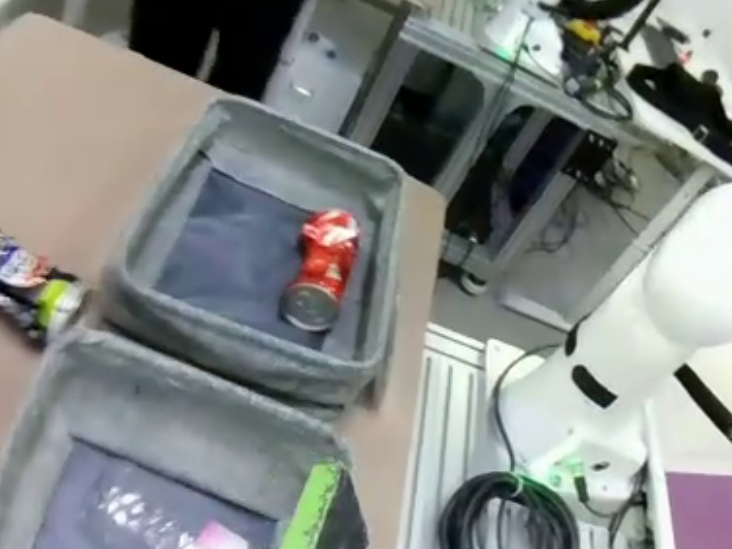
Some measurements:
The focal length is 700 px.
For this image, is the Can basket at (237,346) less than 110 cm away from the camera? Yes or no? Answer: yes
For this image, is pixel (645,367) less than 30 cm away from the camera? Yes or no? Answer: no
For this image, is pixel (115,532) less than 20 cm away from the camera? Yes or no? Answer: no
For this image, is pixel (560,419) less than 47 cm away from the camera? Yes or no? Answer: no
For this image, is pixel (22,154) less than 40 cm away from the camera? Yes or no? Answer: no
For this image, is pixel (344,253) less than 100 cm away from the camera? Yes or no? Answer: yes
